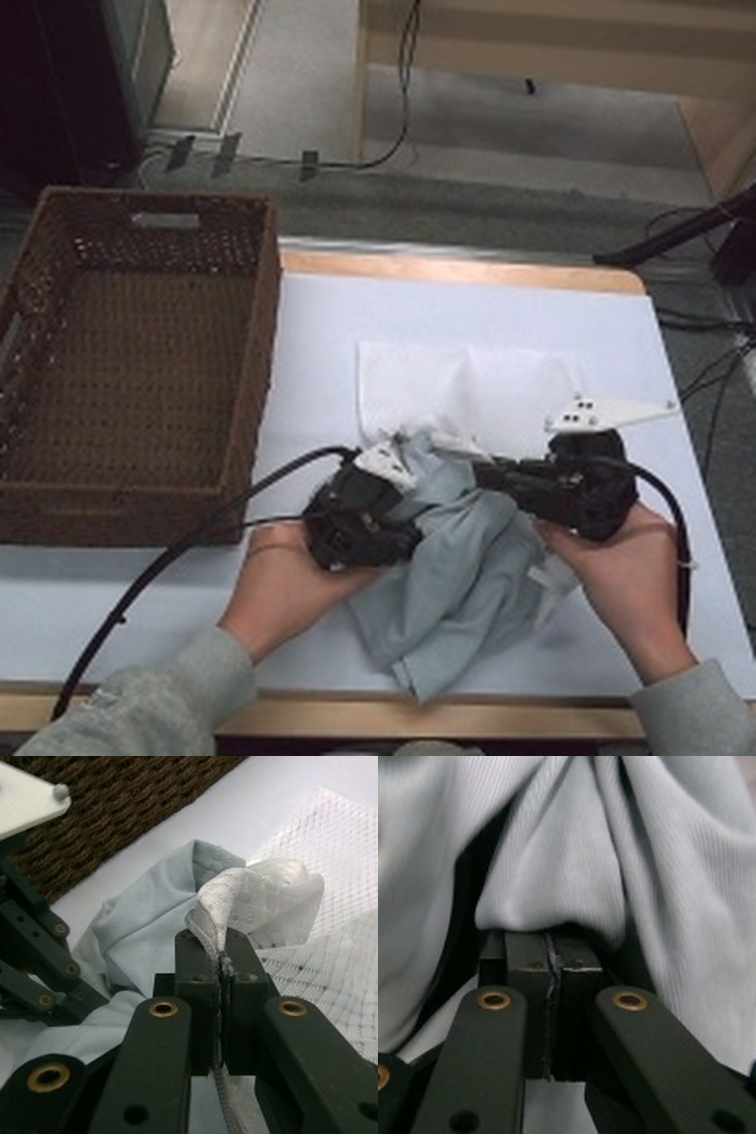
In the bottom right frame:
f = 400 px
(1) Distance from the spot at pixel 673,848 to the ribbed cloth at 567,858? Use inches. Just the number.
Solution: 0.9
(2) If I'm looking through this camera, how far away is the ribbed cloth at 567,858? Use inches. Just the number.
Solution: 3.8
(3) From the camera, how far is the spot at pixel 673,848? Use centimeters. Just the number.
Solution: 9.4
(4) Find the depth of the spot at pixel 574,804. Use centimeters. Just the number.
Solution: 9.9
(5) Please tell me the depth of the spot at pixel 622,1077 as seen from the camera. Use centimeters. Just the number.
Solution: 6.6
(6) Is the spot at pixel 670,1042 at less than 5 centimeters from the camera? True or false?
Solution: False
